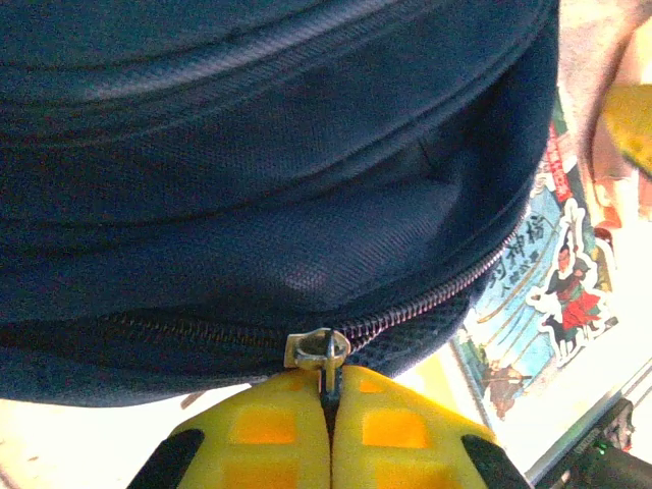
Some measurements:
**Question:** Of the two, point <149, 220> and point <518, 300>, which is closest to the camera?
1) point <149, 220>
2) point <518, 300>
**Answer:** 1)

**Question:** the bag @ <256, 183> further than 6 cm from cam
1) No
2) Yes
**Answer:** 2)

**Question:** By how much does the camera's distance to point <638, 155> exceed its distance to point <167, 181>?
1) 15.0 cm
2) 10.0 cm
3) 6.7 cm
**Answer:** 2)

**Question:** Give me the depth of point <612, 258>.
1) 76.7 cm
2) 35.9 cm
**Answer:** 2)

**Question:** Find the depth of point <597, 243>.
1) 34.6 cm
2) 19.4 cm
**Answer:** 1)

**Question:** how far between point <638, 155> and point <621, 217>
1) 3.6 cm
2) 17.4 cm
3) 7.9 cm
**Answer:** 2)

